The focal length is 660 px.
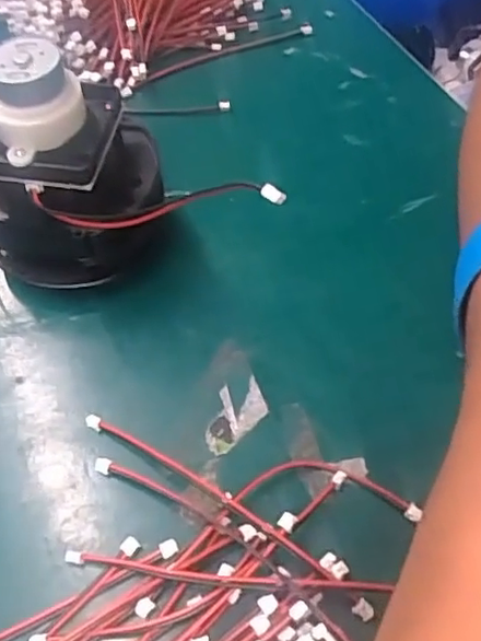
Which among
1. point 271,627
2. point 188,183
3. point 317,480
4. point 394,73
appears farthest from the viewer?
point 394,73

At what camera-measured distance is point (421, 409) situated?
232 mm

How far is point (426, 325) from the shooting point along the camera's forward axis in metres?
0.247

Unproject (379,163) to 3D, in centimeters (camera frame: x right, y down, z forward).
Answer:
(6.2, -7.0, 29.1)

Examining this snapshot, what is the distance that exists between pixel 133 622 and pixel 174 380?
3.10 inches

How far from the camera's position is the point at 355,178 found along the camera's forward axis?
285 mm

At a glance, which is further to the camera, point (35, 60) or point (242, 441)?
point (242, 441)

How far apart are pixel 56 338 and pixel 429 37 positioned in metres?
0.658

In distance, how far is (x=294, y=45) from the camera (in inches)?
13.11

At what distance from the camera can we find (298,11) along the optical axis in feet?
1.127

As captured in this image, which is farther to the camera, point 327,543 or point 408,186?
point 408,186

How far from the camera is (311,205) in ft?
0.906

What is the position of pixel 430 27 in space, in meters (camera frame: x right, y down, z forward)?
(0.211, -0.325, 0.724)

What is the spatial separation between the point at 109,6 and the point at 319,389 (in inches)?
8.78

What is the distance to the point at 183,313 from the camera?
0.250m

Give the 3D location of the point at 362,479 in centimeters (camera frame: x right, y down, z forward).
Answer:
(3.9, 5.1, 21.7)

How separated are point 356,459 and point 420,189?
12.4 centimetres

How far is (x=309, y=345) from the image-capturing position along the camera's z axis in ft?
0.794

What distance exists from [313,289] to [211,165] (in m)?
0.078

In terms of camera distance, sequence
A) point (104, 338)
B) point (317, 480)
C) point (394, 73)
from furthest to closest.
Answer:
point (394, 73)
point (104, 338)
point (317, 480)

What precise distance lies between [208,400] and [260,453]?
2.6cm

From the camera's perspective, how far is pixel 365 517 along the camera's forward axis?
0.210 metres

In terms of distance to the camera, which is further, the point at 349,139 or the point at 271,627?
the point at 349,139
